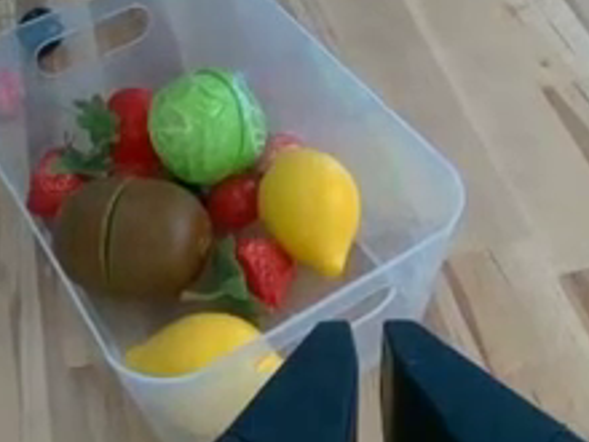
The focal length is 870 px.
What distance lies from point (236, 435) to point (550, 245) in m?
0.346

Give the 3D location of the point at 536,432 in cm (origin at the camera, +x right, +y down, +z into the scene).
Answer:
(2.1, 1.8, 7.5)

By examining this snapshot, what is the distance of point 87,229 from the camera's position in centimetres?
35.8

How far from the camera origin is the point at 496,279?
387mm

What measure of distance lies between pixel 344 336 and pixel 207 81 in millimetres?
291

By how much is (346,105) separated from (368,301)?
99mm

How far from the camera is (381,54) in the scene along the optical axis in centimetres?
48.3

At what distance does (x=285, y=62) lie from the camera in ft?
1.306

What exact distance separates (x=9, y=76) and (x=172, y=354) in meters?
0.170

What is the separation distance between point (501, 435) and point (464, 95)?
40.1 centimetres

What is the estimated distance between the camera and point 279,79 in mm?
409

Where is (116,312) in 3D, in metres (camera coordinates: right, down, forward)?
(-0.077, 0.039, 0.381)

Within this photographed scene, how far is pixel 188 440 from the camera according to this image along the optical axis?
308mm

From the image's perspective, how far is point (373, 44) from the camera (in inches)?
19.21

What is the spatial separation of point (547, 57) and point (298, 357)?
419 mm

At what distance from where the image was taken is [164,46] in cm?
42.3

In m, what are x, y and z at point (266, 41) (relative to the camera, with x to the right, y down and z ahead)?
(-0.013, -0.084, 0.405)

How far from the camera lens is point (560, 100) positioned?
0.454 meters
